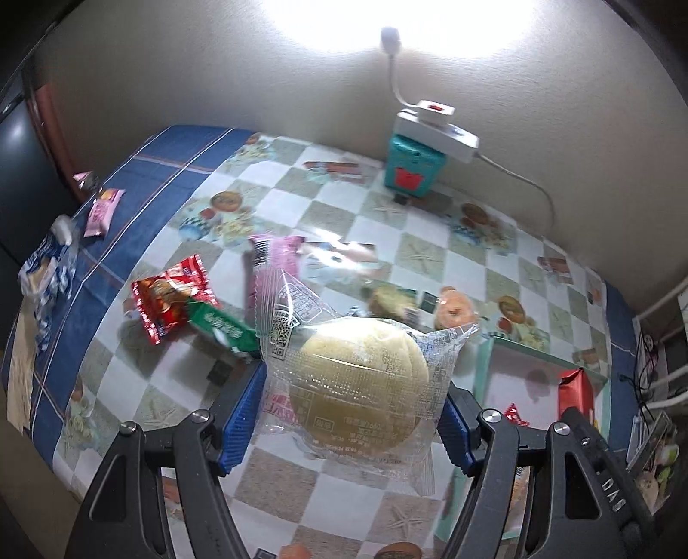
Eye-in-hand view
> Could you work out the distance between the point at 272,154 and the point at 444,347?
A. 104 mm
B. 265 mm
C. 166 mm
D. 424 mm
D.
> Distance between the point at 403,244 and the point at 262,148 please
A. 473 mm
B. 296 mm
B.
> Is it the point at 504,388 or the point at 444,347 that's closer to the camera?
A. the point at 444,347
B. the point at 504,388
A.
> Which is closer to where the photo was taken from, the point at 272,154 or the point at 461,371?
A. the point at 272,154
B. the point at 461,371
B.
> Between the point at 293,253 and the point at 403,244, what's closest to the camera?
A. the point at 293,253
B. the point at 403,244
A.
